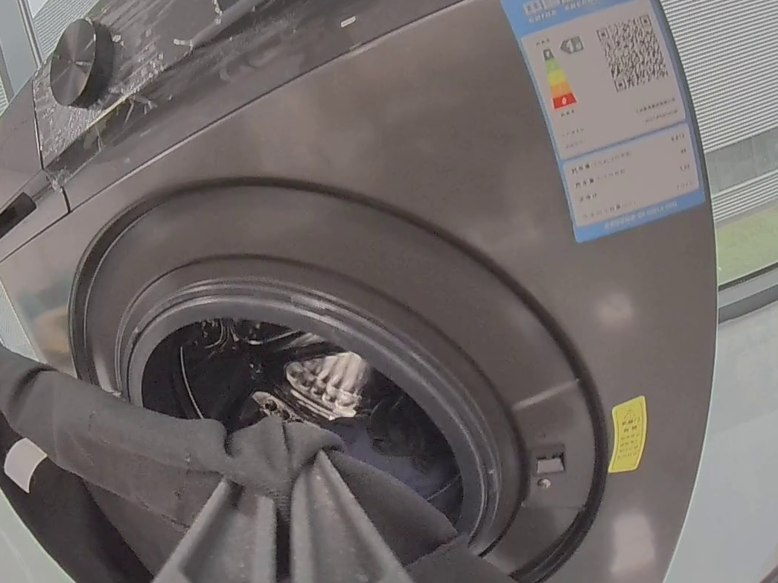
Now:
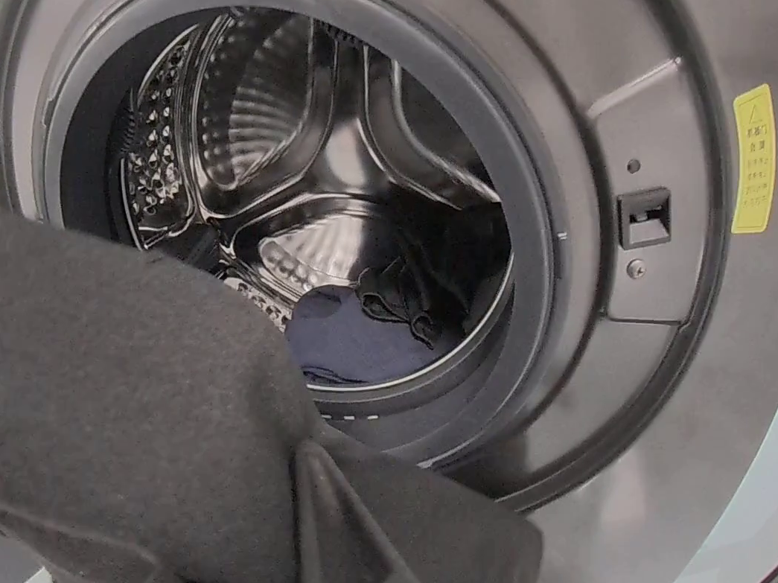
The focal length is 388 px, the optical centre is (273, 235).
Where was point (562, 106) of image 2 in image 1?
[493, 405]
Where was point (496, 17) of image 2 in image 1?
[454, 356]
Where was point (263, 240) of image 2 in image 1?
[289, 365]
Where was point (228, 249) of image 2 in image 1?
[258, 369]
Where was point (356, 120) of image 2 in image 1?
hidden
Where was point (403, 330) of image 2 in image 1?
[404, 465]
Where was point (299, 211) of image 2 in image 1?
[320, 345]
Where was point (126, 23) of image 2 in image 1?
[201, 310]
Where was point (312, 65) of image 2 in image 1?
hidden
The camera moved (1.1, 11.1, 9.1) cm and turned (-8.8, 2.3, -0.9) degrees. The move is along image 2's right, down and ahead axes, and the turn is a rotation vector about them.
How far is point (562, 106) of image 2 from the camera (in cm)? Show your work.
In image 1: (493, 405)
Lens distortion: too large to triangulate
Depth by eye ≈ 11.3 cm
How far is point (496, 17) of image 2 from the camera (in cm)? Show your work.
In image 1: (454, 356)
Lens distortion: too large to triangulate
Depth by eye ≈ 11.1 cm
